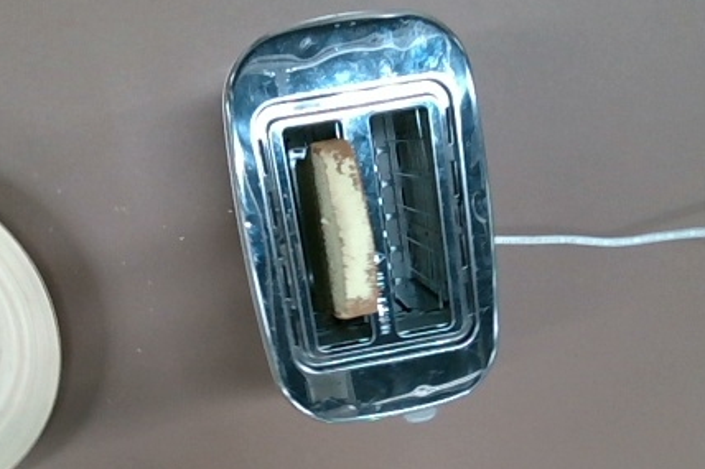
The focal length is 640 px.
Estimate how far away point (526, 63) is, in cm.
54.9
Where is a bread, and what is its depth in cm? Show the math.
Position in the image: (333, 165)
Edges: (331, 141), (352, 317)
Size in the image = √((352 - 331)² + (317 - 141)²) = 177 px
Real size ≈ 9.9 cm
Depth = focal length × real size / size in the image = 640 × 9.9 / 177 = 35.8 cm
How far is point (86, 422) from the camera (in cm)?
59.3
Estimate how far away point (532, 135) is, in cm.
56.4
